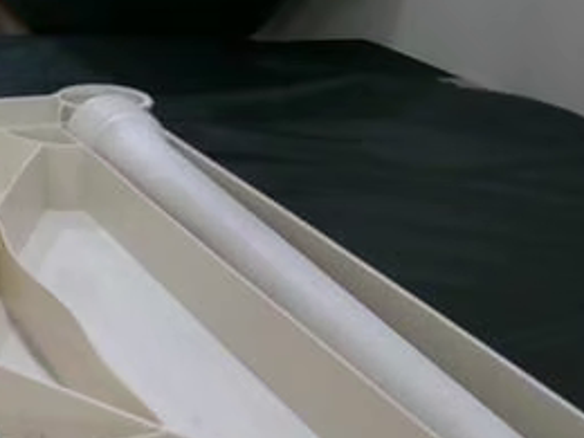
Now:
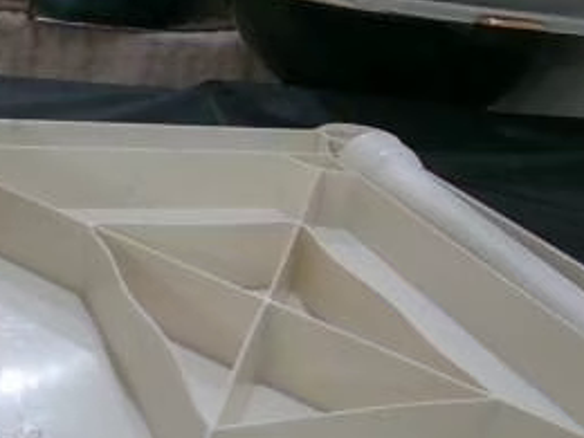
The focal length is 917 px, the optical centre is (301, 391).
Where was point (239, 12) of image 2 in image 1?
out of view
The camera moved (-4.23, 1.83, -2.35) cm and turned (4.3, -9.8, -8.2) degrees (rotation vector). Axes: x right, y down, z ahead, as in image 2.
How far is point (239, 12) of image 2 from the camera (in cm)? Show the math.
Match in image 1: out of view, so can't triangulate
Depth: about 90.2 cm
